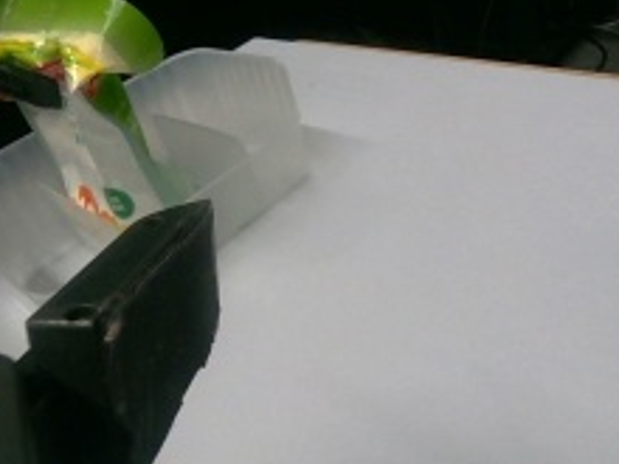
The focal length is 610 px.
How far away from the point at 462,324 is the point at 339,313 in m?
0.076

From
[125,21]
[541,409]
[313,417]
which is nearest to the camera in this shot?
[541,409]

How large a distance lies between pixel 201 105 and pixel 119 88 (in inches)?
5.43

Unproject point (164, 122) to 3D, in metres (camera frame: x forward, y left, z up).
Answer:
(0.502, 0.114, 0.088)

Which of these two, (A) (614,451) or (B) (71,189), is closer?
(A) (614,451)

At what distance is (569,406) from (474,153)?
229 millimetres

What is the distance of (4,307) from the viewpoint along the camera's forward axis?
18.71 inches

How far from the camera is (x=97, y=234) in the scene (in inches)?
18.49

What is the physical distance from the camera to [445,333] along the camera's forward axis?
0.329 metres

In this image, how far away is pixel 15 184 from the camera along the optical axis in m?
0.474

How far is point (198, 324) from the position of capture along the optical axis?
0.090m

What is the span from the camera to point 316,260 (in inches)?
16.23

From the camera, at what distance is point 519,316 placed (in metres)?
0.323

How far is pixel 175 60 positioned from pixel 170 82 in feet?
0.064

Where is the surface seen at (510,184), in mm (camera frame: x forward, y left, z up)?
(413, -141, 33)

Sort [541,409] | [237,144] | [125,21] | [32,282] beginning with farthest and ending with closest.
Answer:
[32,282] > [237,144] > [125,21] > [541,409]

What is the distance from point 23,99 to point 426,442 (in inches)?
13.32

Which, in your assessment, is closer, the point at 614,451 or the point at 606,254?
the point at 614,451

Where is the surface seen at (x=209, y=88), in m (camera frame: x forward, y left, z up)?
(0.535, 0.084, 0.124)

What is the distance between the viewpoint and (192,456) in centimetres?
31.9

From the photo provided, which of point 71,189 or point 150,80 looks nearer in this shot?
point 71,189

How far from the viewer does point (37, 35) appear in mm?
409
